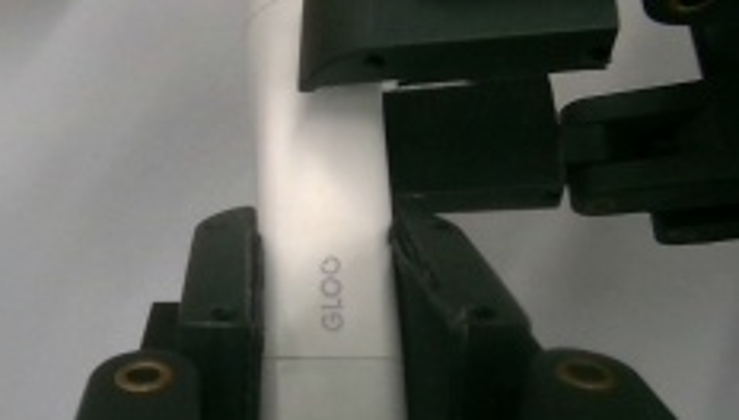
- Locate the white tube marked GLOO and estimate the distance from the camera (mm).
- (x=323, y=291), 83mm
